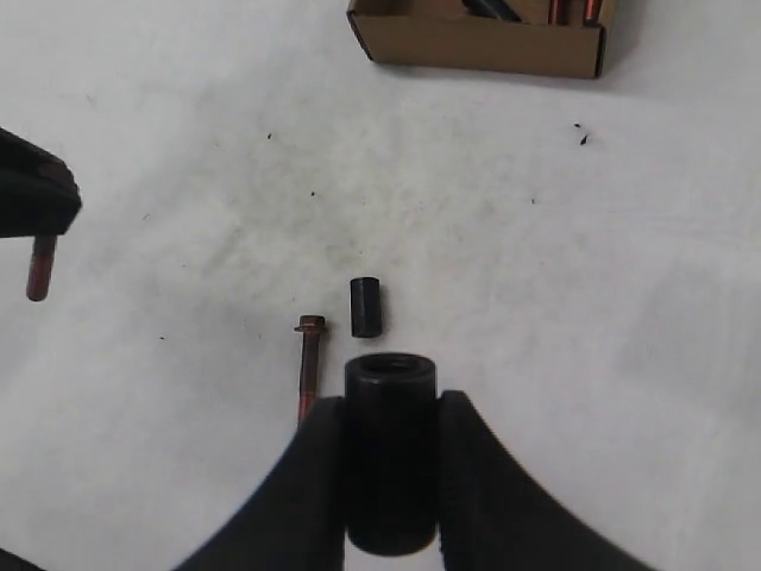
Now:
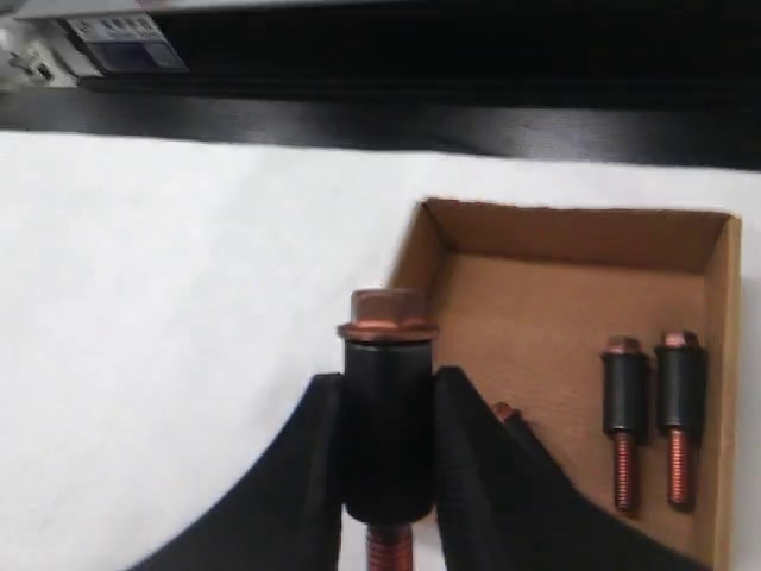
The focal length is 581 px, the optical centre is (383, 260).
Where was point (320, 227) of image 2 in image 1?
out of view
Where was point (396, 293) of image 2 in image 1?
moved
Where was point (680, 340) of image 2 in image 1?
out of view
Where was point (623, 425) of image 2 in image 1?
out of view
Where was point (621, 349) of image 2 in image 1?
out of view
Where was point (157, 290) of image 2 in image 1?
out of view
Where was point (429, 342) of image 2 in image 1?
moved
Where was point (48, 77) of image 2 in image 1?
out of view
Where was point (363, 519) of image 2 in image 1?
on the gripper
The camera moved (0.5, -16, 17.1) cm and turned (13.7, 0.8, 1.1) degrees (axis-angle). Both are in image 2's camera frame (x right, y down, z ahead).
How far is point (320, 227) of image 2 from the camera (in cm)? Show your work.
Match in image 1: out of view, so can't triangulate
Depth by eye: about 34.4 cm
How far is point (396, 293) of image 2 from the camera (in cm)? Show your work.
Match in image 1: it moved, so can't triangulate
Depth by eye: about 10.8 cm
